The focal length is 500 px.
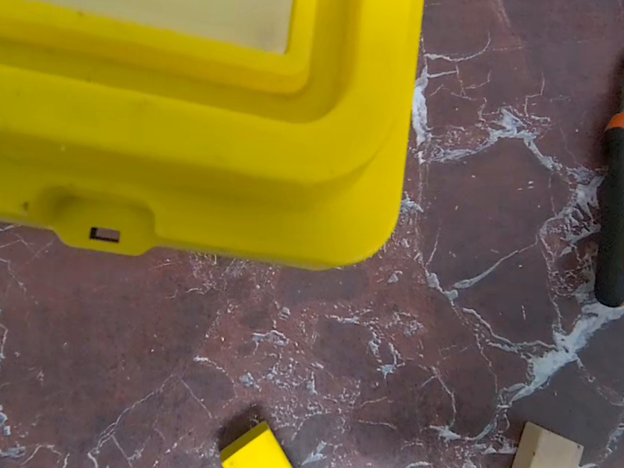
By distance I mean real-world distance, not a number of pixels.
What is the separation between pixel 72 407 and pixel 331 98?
22.3 centimetres

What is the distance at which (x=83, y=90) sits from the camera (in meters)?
0.091

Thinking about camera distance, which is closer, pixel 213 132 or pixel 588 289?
pixel 213 132

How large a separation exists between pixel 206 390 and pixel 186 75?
8.02 inches

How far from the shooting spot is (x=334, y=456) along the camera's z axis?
287 mm

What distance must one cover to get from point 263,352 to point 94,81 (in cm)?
20.6

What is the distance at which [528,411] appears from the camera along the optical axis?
0.320 metres

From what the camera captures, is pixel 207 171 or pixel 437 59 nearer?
pixel 207 171

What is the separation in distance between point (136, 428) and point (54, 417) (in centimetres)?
4.2

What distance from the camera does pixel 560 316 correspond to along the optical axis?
32.8 centimetres

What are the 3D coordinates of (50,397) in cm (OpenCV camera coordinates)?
(-13.7, 8.0, 24.8)

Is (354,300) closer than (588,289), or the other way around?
(354,300)

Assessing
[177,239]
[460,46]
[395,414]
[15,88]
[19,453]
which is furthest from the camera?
[460,46]

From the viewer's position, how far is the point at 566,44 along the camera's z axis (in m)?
0.339

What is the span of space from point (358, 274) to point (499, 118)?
0.128 metres

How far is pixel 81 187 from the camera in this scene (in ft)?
0.372

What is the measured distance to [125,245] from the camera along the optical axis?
0.135m

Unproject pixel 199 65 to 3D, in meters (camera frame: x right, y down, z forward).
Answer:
(-0.023, -0.032, 0.100)

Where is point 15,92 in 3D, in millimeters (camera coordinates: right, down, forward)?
(-56, -25, 88)

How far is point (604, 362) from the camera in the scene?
0.335 metres

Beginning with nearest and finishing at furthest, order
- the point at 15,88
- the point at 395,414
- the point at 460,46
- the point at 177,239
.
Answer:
the point at 15,88 → the point at 177,239 → the point at 395,414 → the point at 460,46

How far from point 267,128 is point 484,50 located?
0.868 ft

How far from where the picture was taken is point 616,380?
33.7 centimetres
